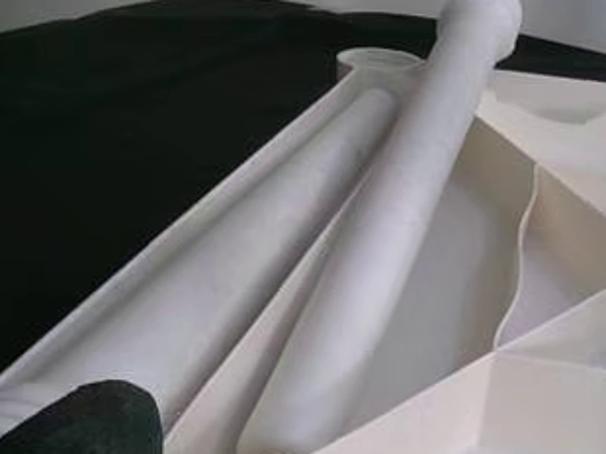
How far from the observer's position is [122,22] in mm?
752

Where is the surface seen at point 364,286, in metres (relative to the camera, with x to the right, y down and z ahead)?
(0.018, 0.017, 0.225)

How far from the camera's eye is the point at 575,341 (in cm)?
21.4

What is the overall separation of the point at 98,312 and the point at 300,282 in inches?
2.28

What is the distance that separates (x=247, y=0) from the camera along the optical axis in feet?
2.74

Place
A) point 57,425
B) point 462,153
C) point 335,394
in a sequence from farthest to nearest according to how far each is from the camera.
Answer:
point 462,153
point 335,394
point 57,425

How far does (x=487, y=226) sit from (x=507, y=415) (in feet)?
0.42

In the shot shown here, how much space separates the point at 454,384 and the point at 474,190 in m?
0.17

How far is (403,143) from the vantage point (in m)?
0.30

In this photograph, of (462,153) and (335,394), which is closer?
(335,394)

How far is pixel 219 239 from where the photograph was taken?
25.3cm

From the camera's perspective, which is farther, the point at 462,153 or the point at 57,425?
the point at 462,153

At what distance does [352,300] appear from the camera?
0.22 metres

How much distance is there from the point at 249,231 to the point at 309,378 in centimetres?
8.1

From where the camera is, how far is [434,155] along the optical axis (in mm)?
296

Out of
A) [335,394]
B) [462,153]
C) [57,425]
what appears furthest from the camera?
[462,153]

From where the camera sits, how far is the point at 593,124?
42.3cm

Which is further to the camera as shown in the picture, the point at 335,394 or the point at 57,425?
the point at 335,394

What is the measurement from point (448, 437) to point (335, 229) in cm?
9.6

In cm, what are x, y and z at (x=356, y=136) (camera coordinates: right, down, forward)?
(2.5, -4.0, 37.0)

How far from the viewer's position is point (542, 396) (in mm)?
191

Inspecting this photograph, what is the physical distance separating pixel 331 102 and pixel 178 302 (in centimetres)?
21.1

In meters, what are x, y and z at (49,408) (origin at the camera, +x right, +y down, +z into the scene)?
(-0.029, 0.021, 0.091)
